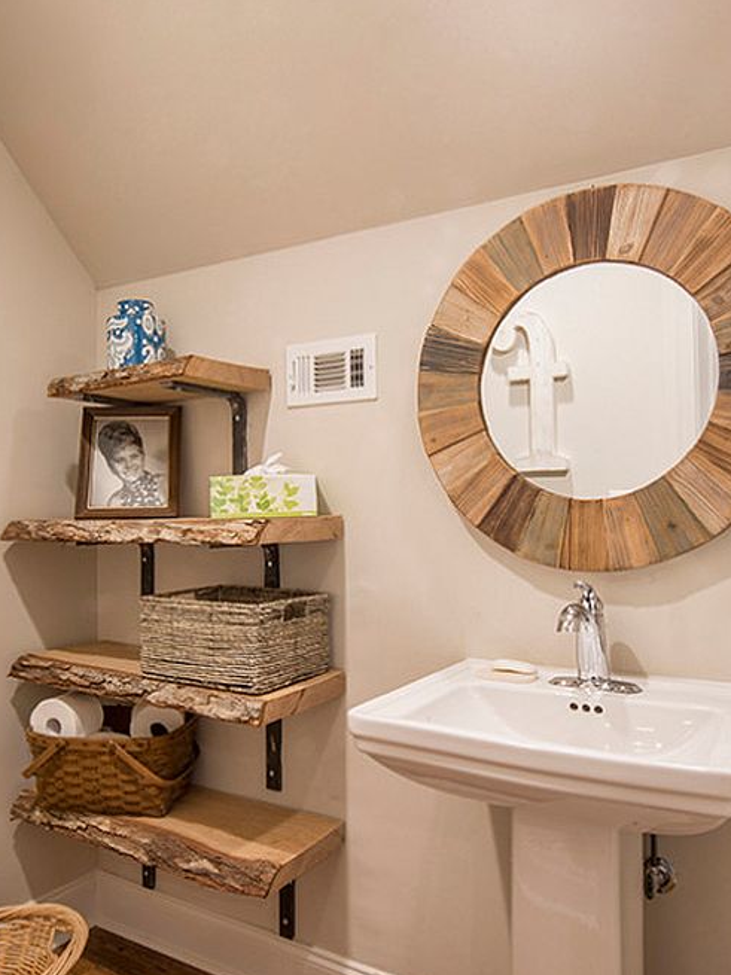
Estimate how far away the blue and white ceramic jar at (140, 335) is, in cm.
202.0
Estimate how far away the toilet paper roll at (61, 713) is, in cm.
203.1
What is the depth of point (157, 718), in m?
2.031
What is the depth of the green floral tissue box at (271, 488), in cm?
181.9
